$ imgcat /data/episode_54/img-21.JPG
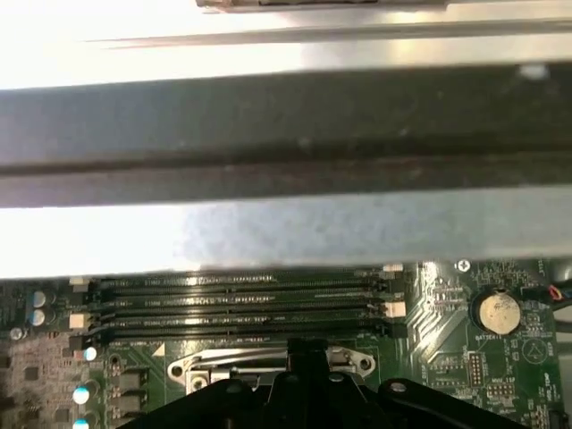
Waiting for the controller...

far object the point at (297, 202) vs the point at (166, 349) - The point at (166, 349)
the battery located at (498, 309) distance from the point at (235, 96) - 18 cm
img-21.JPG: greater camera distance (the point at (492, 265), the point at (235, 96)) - The point at (492, 265)
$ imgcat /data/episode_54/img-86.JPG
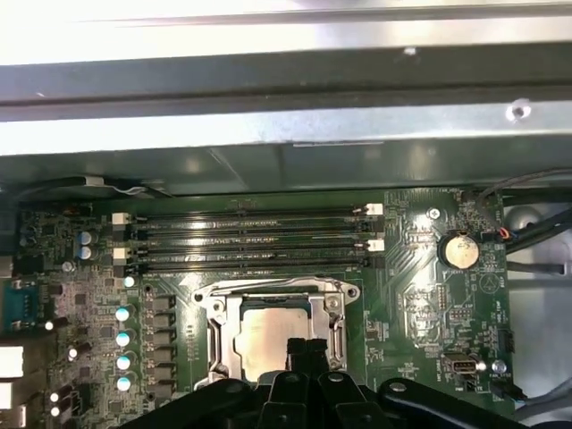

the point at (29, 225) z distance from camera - 22 cm
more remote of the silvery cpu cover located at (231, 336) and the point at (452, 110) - The silvery cpu cover located at (231, 336)
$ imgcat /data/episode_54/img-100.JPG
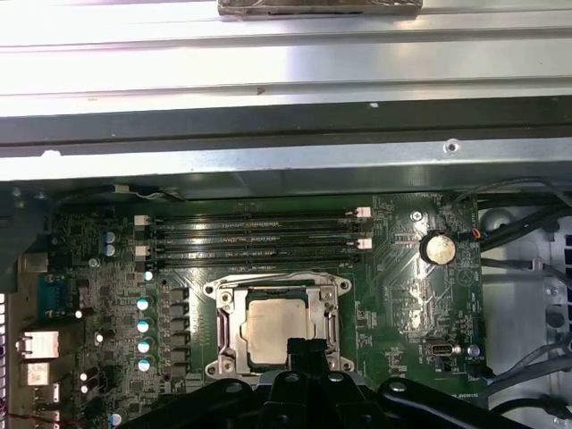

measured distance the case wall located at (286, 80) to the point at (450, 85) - 13 cm
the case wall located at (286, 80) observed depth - 28 cm
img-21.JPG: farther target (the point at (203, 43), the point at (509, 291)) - The point at (203, 43)
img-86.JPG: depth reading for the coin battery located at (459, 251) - 21 cm
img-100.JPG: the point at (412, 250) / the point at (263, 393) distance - 17 cm
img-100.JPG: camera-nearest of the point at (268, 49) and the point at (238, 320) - The point at (238, 320)
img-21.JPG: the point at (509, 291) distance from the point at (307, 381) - 12 cm
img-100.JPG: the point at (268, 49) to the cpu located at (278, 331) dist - 22 cm
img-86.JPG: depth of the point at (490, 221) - 21 cm
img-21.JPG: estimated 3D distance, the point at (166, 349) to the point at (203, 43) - 18 cm
